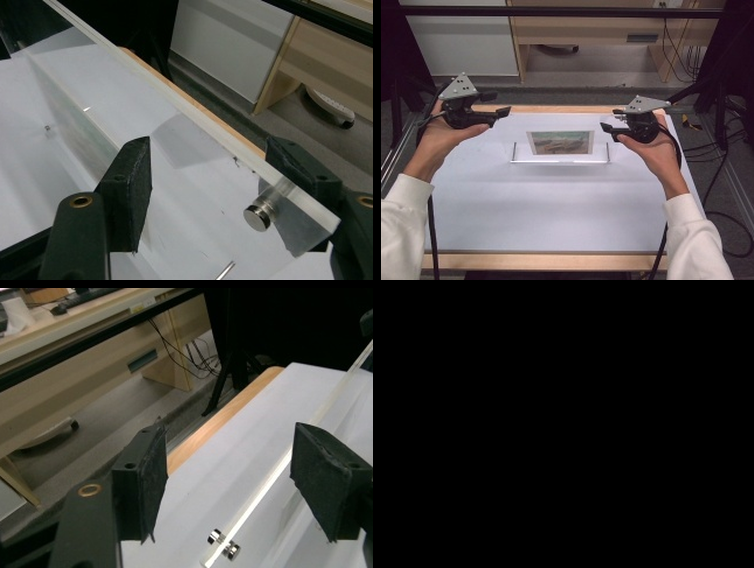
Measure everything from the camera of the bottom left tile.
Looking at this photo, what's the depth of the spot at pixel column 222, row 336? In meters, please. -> 1.659 meters
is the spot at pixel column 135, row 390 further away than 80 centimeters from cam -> Yes
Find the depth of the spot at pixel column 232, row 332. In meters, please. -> 1.252 meters
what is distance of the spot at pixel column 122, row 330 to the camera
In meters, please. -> 1.002 meters
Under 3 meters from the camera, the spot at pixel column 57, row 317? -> Yes
